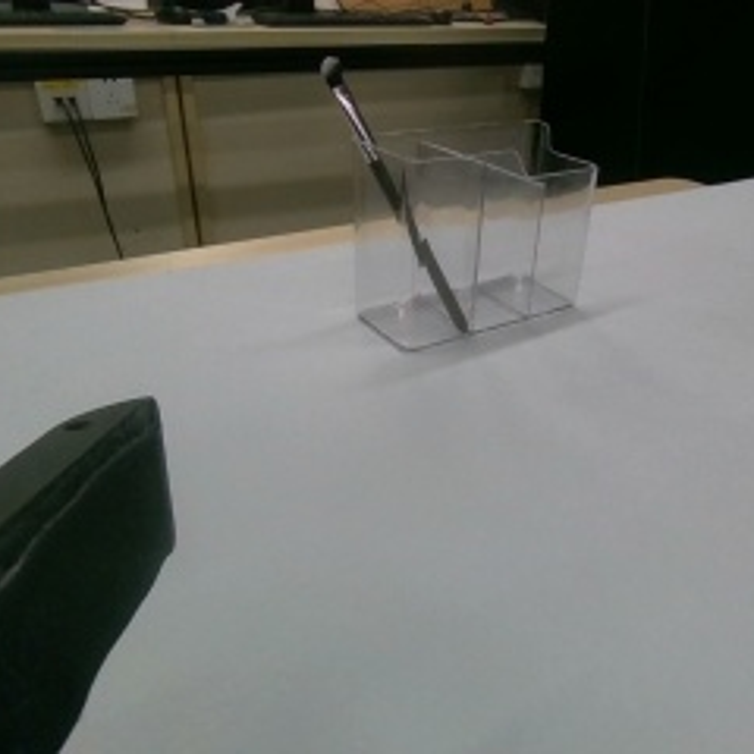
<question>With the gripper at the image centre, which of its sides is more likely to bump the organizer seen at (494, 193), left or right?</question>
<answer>right</answer>
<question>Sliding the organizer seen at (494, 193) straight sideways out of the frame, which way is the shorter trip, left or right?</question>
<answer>right</answer>
